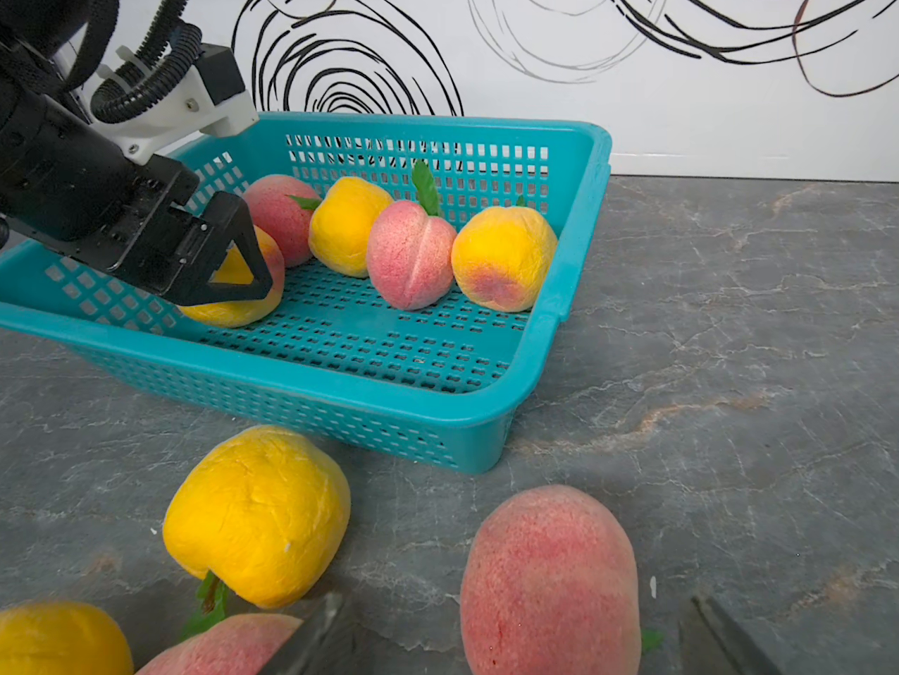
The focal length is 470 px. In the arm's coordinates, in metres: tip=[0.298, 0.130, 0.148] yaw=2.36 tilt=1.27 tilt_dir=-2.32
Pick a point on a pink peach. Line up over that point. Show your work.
Pink peach: pixel (275, 213)
Going straight down, the gripper lands at: (566, 673)
Gap right in the picture: about -0.221 m
Gap up in the picture: about 0.295 m
Picture right, in the arm's axes = (cos(yaw), sin(yaw)) = (cos(2.36), sin(2.36)) = (-0.710, 0.704)
Picture up, in the arm's axes = (-sin(yaw), cos(yaw)) = (-0.704, -0.710)
Move = gap right * picture right + gap up * picture up = -0.221 * (-0.710, 0.704) + 0.295 * (-0.704, -0.710) = (-0.051, -0.365) m
New position = tip + move = (0.298, 0.130) + (-0.051, -0.365) = (0.247, -0.235) m
Length of the move = sqrt((-0.051)^2 + (-0.365)^2) = 0.369 m
Already lined up (within 0.02 m)? 0.369 >= 0.02, so no
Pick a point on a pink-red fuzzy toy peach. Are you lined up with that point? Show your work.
Pink-red fuzzy toy peach: pixel (548, 583)
Going straight down, the gripper lands at: (566, 673)
Gap right in the picture: about -0.005 m
Gap up in the picture: about 0.023 m
Picture right, in the arm's axes = (cos(yaw), sin(yaw)) = (cos(2.36), sin(2.36)) = (-0.710, 0.704)
Picture up, in the arm's axes = (-sin(yaw), cos(yaw)) = (-0.704, -0.710)
Move = gap right * picture right + gap up * picture up = -0.005 * (-0.710, 0.704) + 0.023 * (-0.704, -0.710) = (-0.013, -0.020) m
New position = tip + move = (0.298, 0.130) + (-0.013, -0.020) = (0.285, 0.110) m
Length of the move = sqrt((-0.013)^2 + (-0.020)^2) = 0.024 m
Lined up (within 0.02 m)? 0.024 >= 0.02, so no
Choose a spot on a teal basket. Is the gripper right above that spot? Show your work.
Teal basket: pixel (327, 342)
Going straight down, the gripper lands at: (566, 673)
Gap right in the picture: about -0.173 m
Gap up in the picture: about 0.207 m
Picture right, in the arm's axes = (cos(yaw), sin(yaw)) = (cos(2.36), sin(2.36)) = (-0.710, 0.704)
Picture up, in the arm's axes = (-sin(yaw), cos(yaw)) = (-0.704, -0.710)
Move = gap right * picture right + gap up * picture up = -0.173 * (-0.710, 0.704) + 0.207 * (-0.704, -0.710) = (-0.023, -0.269) m
New position = tip + move = (0.298, 0.130) + (-0.023, -0.269) = (0.275, -0.139) m
Length of the move = sqrt((-0.023)^2 + (-0.269)^2) = 0.270 m
Lined up (within 0.02 m)? 0.270 >= 0.02, so no
